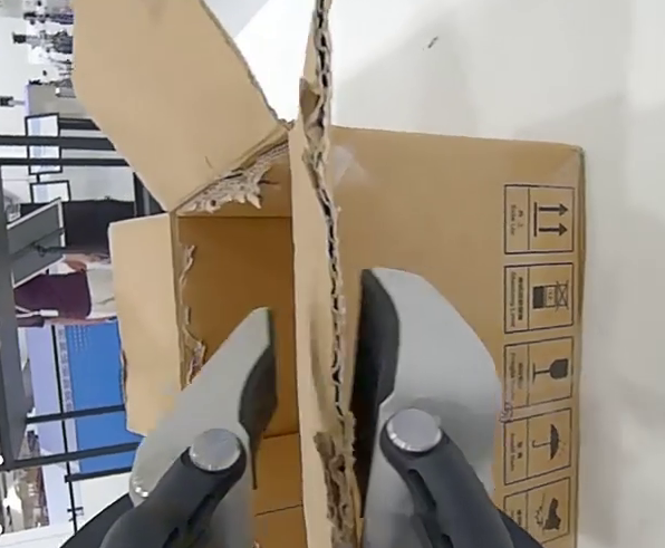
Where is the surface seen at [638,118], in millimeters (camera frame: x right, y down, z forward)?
(139, -70, 250)

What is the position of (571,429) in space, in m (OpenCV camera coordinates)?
(0.123, 0.084, 0.278)

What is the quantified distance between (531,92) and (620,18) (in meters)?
0.063

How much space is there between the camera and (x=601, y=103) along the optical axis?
0.267 m

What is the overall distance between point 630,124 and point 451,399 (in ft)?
0.713

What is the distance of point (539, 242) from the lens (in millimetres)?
262

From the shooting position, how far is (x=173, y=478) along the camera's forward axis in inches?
3.19

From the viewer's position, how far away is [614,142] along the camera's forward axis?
0.861ft

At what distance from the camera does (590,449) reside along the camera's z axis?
27.8cm

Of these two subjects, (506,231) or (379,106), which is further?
(379,106)

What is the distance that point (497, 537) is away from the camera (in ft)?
0.234

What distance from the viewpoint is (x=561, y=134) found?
292mm

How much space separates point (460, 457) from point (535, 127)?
0.877 ft

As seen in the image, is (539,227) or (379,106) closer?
(539,227)

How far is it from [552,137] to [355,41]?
26.3cm

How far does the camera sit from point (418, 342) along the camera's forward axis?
0.341 ft

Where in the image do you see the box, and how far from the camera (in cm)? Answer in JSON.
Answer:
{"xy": [443, 236], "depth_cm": 23.2}
